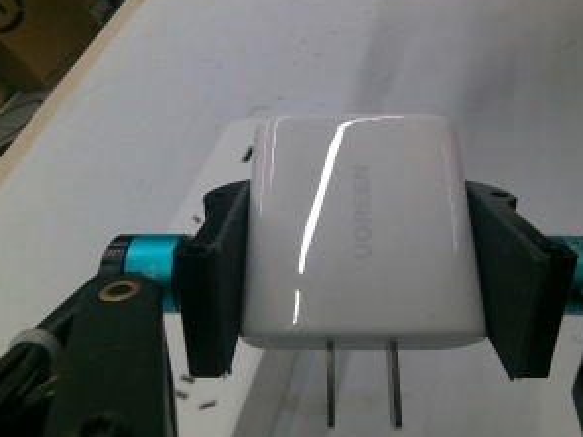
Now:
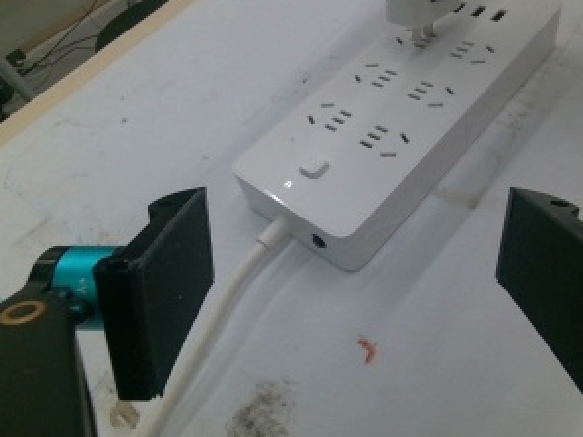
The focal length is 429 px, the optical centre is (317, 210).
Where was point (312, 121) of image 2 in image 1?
hidden
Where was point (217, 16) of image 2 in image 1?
[17, 212]
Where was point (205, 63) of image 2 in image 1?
[10, 285]
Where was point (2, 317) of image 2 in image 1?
on the gripper
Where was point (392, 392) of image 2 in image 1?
out of view
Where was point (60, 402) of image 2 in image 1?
on the gripper
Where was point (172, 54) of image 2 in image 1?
out of view
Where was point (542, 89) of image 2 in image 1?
hidden
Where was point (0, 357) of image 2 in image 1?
on the gripper
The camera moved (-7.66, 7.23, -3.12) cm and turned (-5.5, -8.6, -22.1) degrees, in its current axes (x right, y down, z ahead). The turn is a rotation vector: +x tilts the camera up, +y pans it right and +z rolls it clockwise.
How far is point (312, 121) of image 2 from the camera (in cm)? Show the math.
Same point in image 1: hidden, so can't triangulate
Estimated depth ≈ 24.2 cm
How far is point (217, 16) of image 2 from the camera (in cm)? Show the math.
Same point in image 1: (17, 212)
Lens distortion: small
Without the rotation = (17, 212) rotated by (5.5, 8.6, 22.1) degrees = (126, 79)
Parallax in x = 126 - 217 = -91 px
Pixels from centre = 126 - 317 = -191 px
Depth = (focal length × move right - pixels from centre × move ahead) / parallax = (429 × (-7.66) - (-191) × (-3.12)) / (-91) = (-3286.14 - 595.92) / (-91) = -3882.06 / (-91) = 42.7 cm
